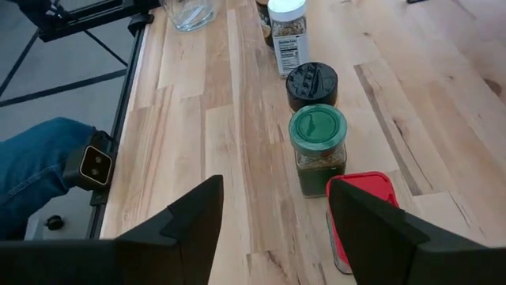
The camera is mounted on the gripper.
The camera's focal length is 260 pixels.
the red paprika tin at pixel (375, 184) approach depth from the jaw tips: 7 cm
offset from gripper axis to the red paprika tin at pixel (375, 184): 8 cm to the right / 4 cm down
